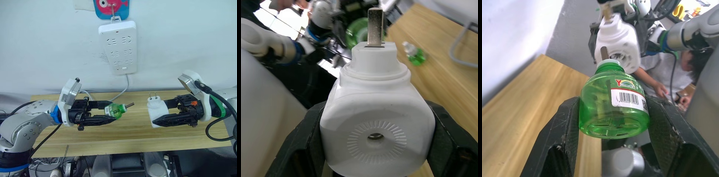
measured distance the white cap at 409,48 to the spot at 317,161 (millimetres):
367
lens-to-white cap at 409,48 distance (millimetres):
372
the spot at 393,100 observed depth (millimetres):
63
